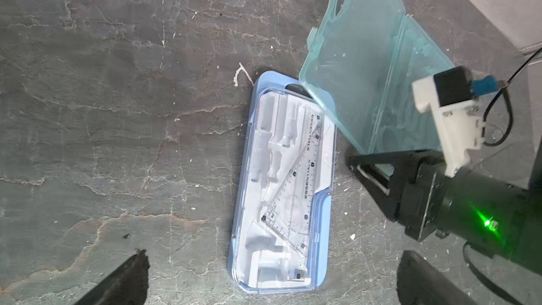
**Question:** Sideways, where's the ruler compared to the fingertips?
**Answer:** 0.5 inches right.

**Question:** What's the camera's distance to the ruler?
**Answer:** Approximately 9.9 inches.

